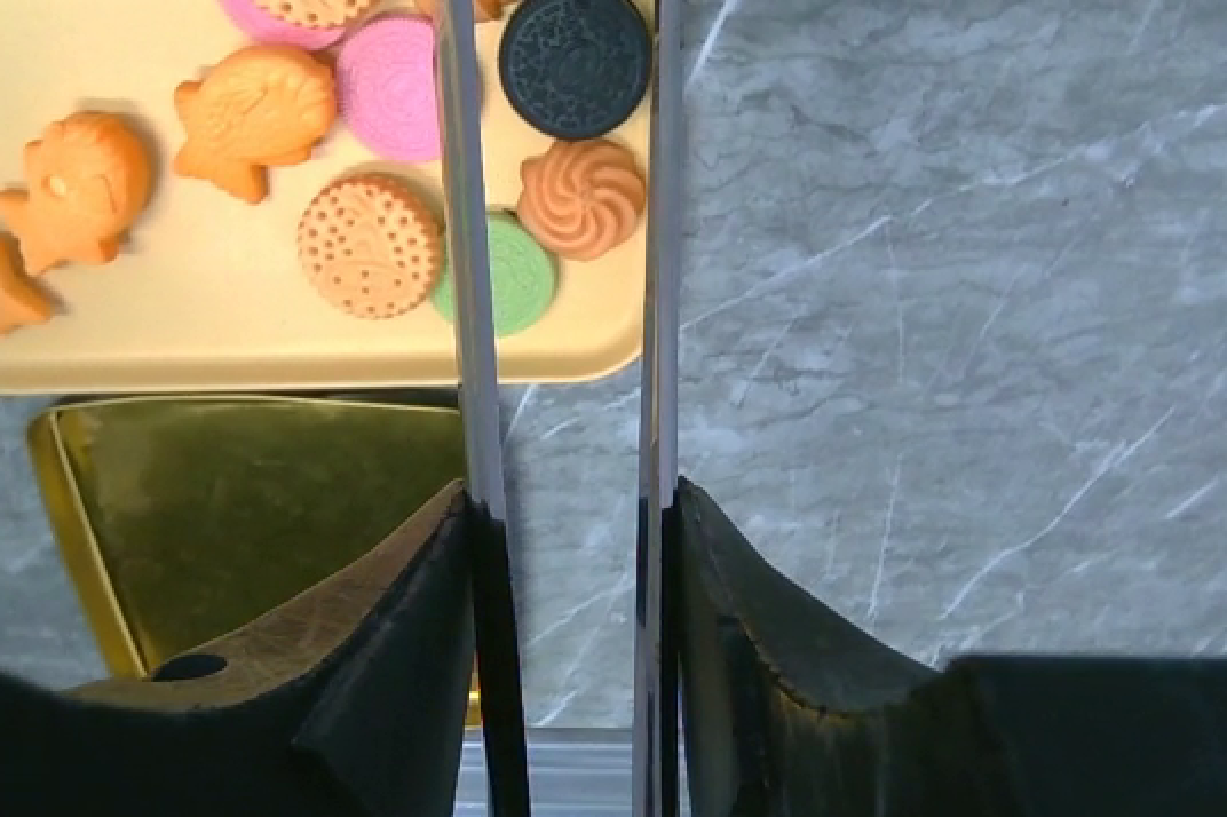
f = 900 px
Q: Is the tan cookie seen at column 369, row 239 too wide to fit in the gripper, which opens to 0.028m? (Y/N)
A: Y
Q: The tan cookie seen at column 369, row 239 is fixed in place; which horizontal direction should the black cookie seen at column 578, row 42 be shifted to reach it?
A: left
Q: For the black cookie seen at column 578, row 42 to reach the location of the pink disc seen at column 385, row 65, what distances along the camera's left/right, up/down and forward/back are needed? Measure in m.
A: left by 0.058m, down by 0.004m and forward by 0.006m
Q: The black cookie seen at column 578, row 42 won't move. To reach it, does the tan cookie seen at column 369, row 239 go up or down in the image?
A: up
